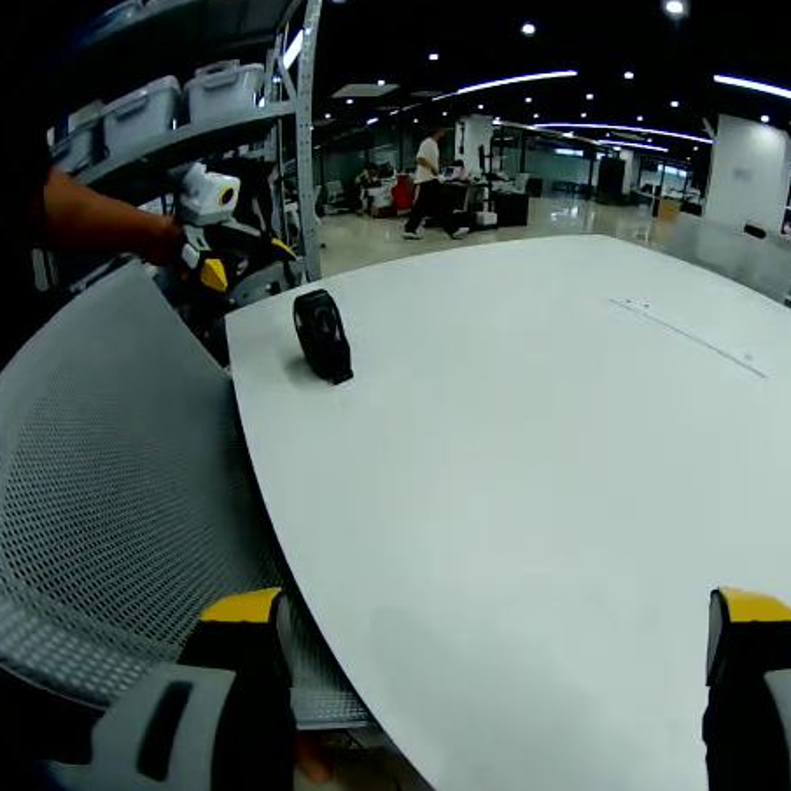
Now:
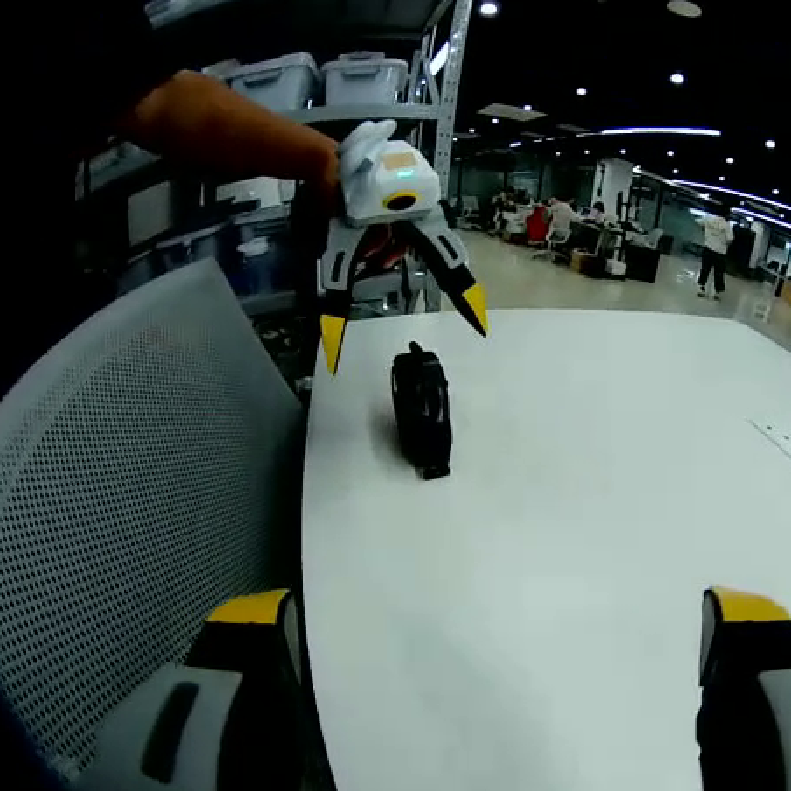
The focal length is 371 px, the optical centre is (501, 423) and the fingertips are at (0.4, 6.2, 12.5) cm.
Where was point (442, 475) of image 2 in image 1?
[348, 378]
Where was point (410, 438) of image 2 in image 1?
[316, 357]
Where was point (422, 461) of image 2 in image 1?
[330, 372]
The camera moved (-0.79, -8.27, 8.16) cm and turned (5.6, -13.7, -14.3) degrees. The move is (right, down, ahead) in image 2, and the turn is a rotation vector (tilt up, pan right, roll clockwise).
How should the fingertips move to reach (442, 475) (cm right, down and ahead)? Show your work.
In image 1: (348, 378)
Lens distortion: too large to triangulate
Depth by eye ~ 32.2 cm
Right of the camera = (x - centre x) * depth / focal length = (442 - 501) * 32.2 / 371 = -5.1 cm
Down from the camera = (y - centre y) * depth / focal length = (475 - 423) * 32.2 / 371 = 4.5 cm
Offset = (right, down, depth) - fingertips = (-5.1, 4.5, 32.2) - (0.4, 6.2, 12.5) = (-5.5, -1.7, 19.7) cm
Between the fingers? no
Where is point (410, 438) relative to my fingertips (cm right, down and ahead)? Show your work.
In image 1: (316, 357)
Lens distortion: too large to triangulate
Depth by eye ~ 32.1 cm
Right of the camera = (x - centre x) * depth / focal length = (410 - 501) * 32.1 / 371 = -7.9 cm
Down from the camera = (y - centre y) * depth / focal length = (438 - 423) * 32.1 / 371 = 1.3 cm
Offset = (right, down, depth) - fingertips = (-7.9, 1.3, 32.1) - (0.4, 6.2, 12.5) = (-8.3, -4.9, 19.6) cm
Between the fingers? no
